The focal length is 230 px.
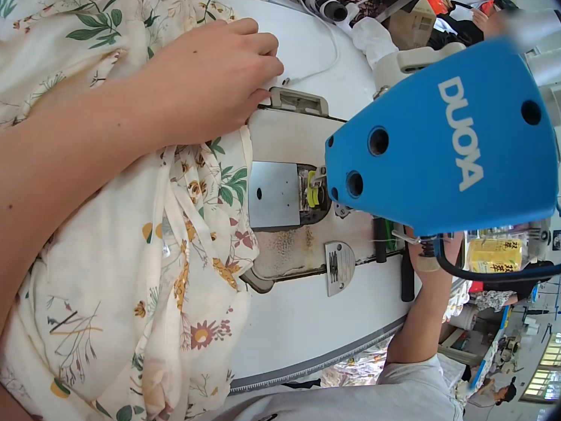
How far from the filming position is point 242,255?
0.642 feet

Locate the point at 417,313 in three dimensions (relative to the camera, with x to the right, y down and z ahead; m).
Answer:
(0.213, 0.158, 0.284)

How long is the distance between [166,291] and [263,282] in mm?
107

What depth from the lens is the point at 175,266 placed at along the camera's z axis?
13.7 centimetres

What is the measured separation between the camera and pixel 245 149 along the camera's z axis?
0.21 metres

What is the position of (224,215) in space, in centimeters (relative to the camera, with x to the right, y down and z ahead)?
(-4.6, 0.4, 18.8)

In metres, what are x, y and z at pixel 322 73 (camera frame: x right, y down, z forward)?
(0.058, -0.178, 0.263)

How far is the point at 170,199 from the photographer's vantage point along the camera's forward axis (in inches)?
5.87

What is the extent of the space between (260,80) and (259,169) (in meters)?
0.09

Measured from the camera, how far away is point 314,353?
0.24 meters

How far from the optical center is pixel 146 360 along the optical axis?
0.330ft

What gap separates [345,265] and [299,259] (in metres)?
0.06

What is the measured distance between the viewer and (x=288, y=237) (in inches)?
9.11

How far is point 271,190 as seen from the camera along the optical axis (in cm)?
22.5

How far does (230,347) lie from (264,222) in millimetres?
118

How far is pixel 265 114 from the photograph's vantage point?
8.92 inches
